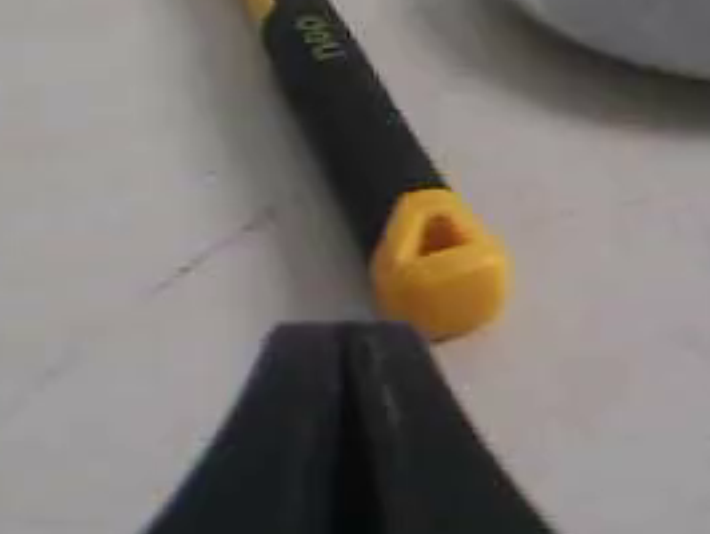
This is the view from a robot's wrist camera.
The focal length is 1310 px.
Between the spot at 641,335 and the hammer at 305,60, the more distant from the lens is the hammer at 305,60.
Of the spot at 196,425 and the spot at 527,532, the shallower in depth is the spot at 527,532.
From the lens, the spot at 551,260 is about 37.5 cm away.
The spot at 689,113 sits 41.3 cm from the camera.
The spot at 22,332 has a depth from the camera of 38.6 cm.
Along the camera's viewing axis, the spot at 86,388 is 36.4 cm out.
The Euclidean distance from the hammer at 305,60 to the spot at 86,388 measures 12.3 cm.
